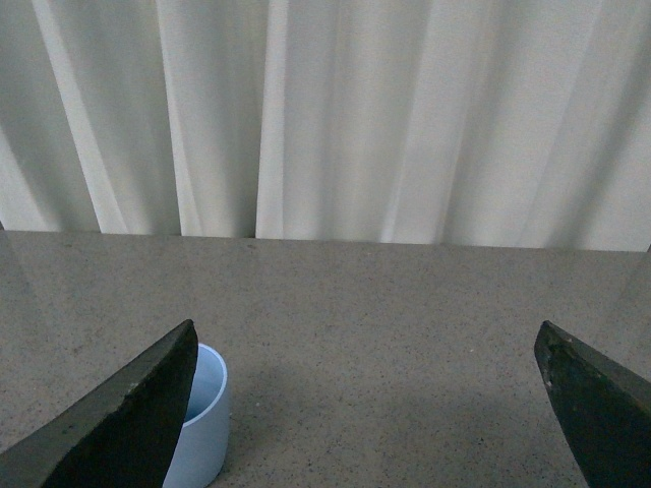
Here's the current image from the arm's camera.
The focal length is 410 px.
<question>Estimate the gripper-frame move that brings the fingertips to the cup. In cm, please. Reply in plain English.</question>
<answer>Go 10.0 cm to the left, 20.8 cm down and 9.8 cm forward.</answer>
